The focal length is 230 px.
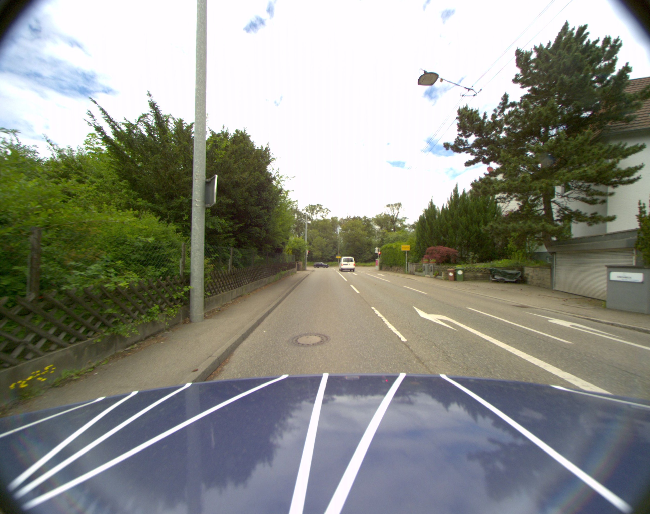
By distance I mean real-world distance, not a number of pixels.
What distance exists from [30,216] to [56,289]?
39.3 inches

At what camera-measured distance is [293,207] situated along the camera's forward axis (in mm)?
14299

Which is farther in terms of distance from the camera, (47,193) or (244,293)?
(244,293)

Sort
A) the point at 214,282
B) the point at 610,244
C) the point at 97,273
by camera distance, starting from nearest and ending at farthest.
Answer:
the point at 97,273 → the point at 214,282 → the point at 610,244

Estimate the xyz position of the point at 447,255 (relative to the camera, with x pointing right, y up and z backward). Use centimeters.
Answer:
(1169, 41, -2195)

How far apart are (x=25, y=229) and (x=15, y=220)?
122mm

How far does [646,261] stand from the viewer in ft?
22.3

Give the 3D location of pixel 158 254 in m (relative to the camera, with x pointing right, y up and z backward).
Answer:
(-3.75, 0.11, -5.09)

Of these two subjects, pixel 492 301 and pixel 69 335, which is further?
pixel 492 301

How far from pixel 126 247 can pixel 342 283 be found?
1229 cm

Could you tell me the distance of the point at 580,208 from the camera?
13054 mm

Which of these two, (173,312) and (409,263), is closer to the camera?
(173,312)

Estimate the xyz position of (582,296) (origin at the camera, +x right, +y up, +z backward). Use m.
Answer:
(11.03, -1.60, -9.81)

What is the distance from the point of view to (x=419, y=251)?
24979mm

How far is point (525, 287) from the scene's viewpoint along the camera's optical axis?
14.1 meters

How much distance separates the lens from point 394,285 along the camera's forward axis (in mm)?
14768

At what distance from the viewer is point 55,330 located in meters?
2.56

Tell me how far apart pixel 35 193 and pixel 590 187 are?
801 inches

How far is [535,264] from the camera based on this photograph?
603 inches

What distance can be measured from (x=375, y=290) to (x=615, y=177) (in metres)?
11.1

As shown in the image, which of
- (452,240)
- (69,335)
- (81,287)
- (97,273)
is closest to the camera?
(69,335)

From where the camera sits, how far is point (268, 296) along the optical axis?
9424 millimetres

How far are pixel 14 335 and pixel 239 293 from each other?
5.78 m
